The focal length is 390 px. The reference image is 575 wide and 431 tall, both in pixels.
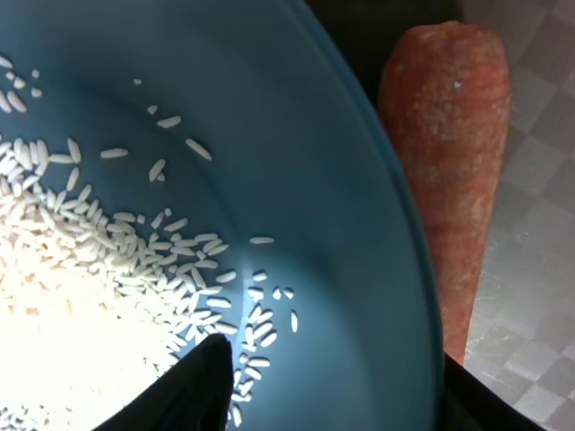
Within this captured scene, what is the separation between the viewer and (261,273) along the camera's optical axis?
10.9 centimetres

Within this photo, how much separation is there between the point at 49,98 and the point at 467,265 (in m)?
0.111

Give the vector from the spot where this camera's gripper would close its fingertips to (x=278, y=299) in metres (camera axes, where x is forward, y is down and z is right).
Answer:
(0.015, -0.010, -0.007)

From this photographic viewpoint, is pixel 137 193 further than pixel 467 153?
Yes

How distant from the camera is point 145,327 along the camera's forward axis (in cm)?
11.7

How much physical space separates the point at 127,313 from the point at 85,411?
0.147 feet

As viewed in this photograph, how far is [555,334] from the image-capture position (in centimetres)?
11.0

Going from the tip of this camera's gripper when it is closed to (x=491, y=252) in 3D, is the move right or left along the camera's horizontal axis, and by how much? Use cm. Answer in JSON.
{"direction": "right", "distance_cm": 5.1}

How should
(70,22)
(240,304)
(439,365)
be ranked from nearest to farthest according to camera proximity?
(439,365), (70,22), (240,304)

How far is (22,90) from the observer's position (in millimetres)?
100

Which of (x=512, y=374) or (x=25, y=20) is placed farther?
(x=512, y=374)

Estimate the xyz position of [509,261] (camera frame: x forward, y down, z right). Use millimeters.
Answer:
(104, 13, 62)

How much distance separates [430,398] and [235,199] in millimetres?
65

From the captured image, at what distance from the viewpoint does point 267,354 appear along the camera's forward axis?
11.6 centimetres

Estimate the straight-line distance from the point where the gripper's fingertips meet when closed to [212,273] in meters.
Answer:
0.035

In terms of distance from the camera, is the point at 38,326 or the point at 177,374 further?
the point at 38,326

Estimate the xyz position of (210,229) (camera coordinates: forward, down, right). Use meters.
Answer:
(0.107, 0.004, -0.021)

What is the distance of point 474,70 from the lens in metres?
0.073

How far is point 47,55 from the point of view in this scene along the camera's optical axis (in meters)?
0.097

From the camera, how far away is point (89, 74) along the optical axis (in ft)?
0.322

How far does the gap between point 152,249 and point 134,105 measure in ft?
0.125

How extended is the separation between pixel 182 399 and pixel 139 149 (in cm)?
6.4

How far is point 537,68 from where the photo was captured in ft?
0.287

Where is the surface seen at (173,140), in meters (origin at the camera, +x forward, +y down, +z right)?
(0.102, -0.019, -0.029)

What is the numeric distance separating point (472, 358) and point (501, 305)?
0.79 inches

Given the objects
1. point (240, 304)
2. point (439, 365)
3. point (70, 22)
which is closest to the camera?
point (439, 365)

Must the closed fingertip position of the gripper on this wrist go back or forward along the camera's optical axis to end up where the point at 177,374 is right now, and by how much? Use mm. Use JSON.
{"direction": "back", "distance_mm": 23}
